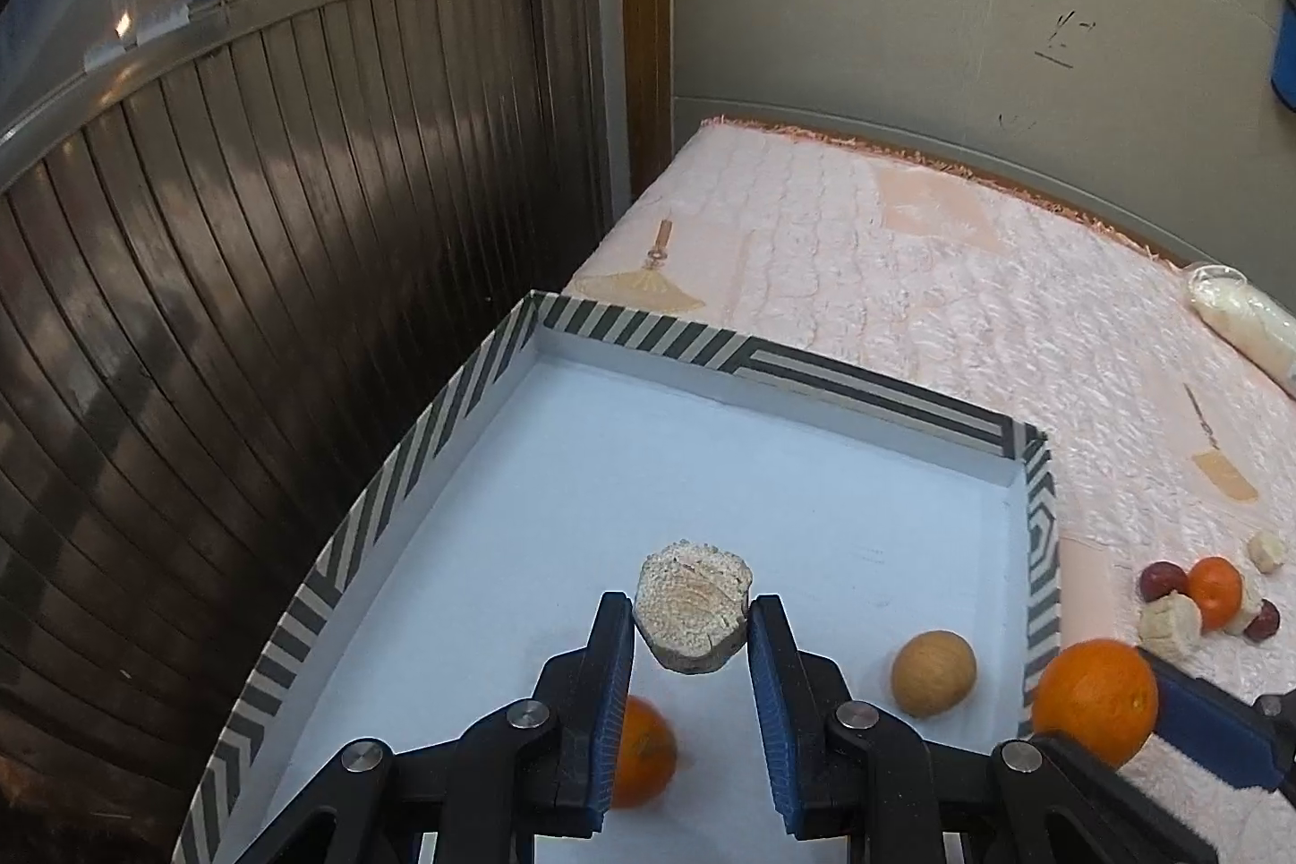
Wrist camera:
Fingers open to 0.98 cm. Is the beige chunk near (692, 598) narrow enough for them? Return a boolean.
Answer:
false
The beige chunk doesn't move. Which direction in the frame, up or down, does the tray near (592, 436) have to travel to reach it?
Answer:
down
would the tray near (592, 436) travel farther from the camera or closer to it on its way to the beige chunk?
Answer:
closer
